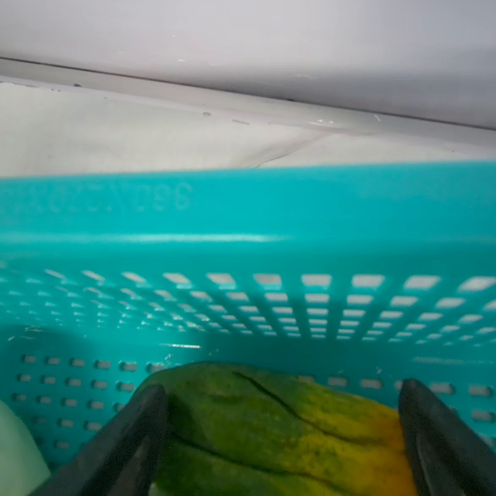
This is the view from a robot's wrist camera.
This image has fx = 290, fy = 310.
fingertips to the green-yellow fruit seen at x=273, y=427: 10 mm
